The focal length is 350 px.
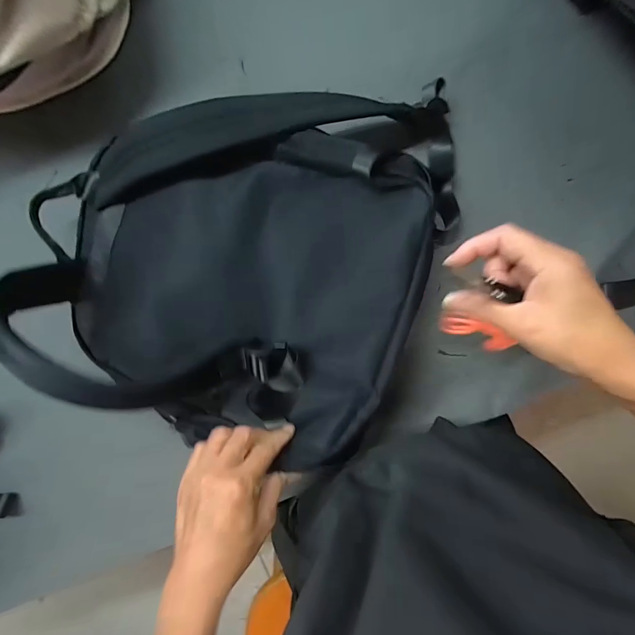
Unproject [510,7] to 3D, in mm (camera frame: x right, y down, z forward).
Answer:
(211, -338, 405)

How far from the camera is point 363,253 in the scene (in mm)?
313

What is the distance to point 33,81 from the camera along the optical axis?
38.8 centimetres

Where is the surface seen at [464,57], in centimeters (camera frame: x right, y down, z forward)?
(16.2, -28.5, 40.3)

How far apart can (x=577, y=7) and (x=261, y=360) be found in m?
0.500

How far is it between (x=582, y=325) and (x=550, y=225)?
0.815 feet

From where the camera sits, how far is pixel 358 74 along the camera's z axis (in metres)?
0.403

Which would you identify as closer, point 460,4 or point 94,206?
point 94,206

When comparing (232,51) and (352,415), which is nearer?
(352,415)

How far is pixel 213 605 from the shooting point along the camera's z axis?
0.224m

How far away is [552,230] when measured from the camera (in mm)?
407

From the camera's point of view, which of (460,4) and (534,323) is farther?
(460,4)

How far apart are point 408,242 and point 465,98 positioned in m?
0.227

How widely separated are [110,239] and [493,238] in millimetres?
354

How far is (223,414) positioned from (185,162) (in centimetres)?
26.5

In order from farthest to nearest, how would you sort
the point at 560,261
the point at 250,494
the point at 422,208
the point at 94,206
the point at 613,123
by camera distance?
1. the point at 613,123
2. the point at 94,206
3. the point at 422,208
4. the point at 250,494
5. the point at 560,261

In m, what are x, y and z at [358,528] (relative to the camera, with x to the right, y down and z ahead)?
(0.030, 0.153, 0.244)

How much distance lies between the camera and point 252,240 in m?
0.336

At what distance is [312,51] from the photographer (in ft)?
1.339

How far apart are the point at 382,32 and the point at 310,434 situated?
450 mm

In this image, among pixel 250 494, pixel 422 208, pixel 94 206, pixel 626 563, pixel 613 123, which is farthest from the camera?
pixel 613 123

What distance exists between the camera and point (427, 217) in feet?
0.942

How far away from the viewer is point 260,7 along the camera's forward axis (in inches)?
16.08
